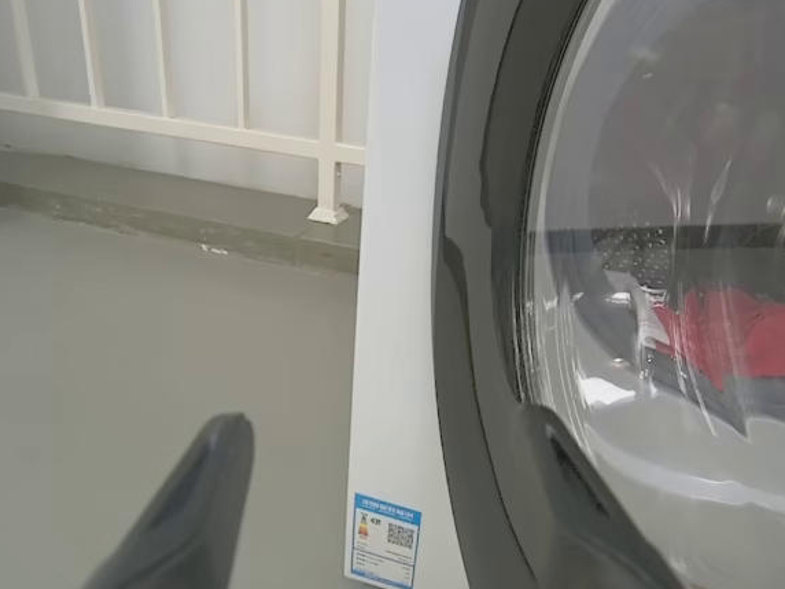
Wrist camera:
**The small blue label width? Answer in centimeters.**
6.3 cm.

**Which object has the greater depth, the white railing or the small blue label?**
The white railing.

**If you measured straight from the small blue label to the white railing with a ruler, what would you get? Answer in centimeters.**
96.5 cm.

